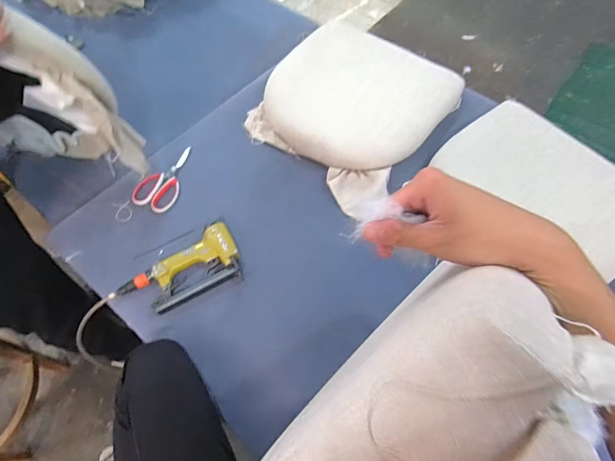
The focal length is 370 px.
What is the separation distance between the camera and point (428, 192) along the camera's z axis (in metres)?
0.283

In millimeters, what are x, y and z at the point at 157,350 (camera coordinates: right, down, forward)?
(-253, 203, 620)

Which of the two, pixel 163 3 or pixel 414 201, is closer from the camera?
pixel 414 201

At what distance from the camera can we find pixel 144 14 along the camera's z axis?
47.30 inches

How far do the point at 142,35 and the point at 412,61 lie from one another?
33.25 inches

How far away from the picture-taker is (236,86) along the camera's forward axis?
1.029 metres

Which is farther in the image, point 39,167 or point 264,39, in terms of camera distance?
point 264,39

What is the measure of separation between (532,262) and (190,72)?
1.053m

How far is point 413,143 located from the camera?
90.3 cm

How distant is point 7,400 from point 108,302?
1.043m

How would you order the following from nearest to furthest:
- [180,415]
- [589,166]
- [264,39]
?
[180,415] → [589,166] → [264,39]

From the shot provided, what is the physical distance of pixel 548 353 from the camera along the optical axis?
0.569ft

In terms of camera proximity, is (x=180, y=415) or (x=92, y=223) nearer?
(x=180, y=415)

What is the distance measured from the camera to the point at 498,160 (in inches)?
34.56

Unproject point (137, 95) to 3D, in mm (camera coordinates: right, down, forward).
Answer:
(-455, -362, 984)

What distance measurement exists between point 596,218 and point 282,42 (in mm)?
948

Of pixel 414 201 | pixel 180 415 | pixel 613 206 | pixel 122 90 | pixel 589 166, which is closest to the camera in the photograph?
pixel 414 201

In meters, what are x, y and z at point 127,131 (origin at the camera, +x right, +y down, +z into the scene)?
(-0.382, -0.210, 0.779)

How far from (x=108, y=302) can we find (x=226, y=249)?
10.19 inches

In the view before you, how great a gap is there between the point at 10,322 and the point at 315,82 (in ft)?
3.054

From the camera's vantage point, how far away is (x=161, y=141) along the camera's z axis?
918 millimetres

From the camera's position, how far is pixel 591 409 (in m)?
0.179

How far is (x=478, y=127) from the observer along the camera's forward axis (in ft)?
3.069
